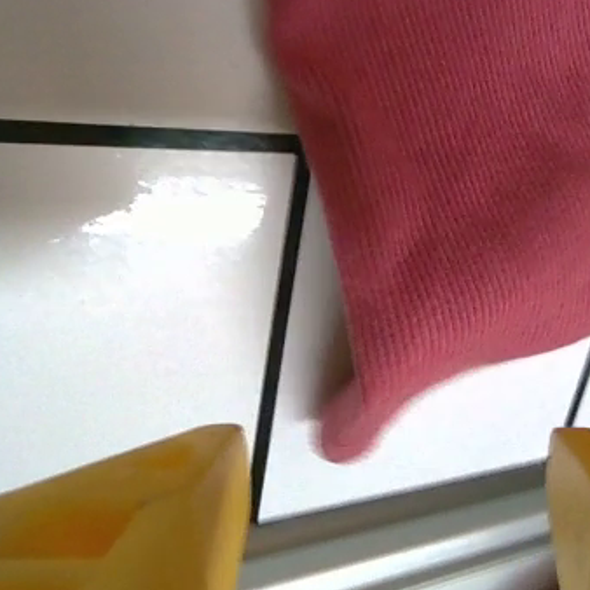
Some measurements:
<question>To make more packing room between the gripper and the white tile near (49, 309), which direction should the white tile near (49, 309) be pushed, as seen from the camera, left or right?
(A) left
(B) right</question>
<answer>A</answer>
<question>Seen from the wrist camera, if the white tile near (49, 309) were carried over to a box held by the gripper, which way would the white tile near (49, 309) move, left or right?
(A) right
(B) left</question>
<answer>A</answer>
